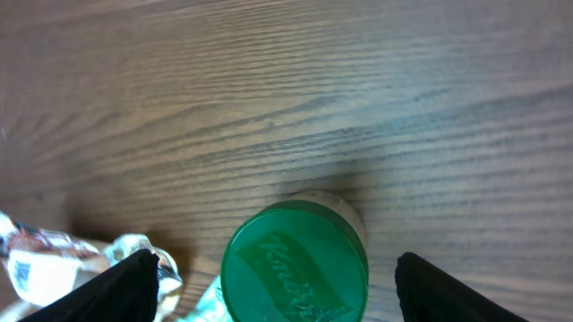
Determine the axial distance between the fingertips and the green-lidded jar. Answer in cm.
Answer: 2.1 cm.
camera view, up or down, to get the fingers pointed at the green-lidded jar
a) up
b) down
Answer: b
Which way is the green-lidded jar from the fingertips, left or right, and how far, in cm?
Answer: Right: 0.5 cm.
